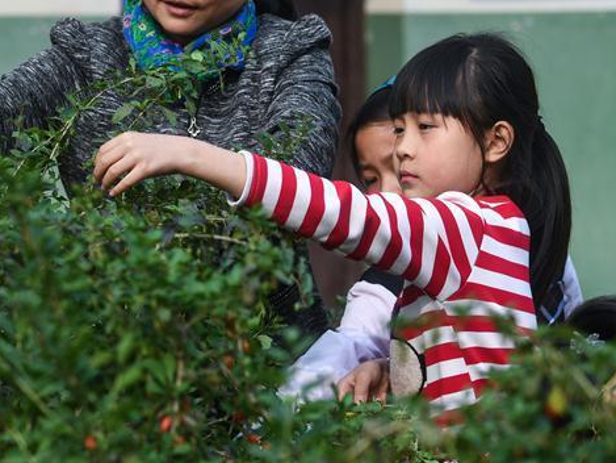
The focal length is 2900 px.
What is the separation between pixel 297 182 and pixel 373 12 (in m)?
6.78

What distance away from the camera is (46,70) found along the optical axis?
502cm

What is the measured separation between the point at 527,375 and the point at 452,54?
2.10m

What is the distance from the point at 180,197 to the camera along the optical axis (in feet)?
13.2

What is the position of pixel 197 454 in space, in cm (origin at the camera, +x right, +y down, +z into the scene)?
(-12, 24, 314)

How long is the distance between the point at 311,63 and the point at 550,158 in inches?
18.1

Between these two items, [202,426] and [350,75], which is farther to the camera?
[350,75]

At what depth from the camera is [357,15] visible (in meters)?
10.9

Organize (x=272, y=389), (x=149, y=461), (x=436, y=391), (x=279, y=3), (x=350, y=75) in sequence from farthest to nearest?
1. (x=350, y=75)
2. (x=279, y=3)
3. (x=436, y=391)
4. (x=272, y=389)
5. (x=149, y=461)

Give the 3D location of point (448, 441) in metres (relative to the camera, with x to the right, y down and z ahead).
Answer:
(0.14, 0.21, 2.92)

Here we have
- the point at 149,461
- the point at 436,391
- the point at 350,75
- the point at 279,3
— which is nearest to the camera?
the point at 149,461

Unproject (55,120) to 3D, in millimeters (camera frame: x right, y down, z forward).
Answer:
(-376, -165, 4313)

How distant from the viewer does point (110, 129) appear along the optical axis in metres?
4.60

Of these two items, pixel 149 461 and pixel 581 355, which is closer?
pixel 149 461

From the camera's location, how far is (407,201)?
14.4 ft

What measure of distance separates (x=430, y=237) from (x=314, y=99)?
46 centimetres

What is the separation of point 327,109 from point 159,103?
54 centimetres

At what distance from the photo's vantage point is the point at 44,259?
9.87 ft

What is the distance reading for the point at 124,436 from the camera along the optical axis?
114 inches

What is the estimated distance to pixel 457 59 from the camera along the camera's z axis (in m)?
4.93

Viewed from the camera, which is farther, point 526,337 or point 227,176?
point 227,176

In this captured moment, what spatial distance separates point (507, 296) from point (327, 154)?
37 cm

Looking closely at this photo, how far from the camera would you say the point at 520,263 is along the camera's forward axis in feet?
15.3
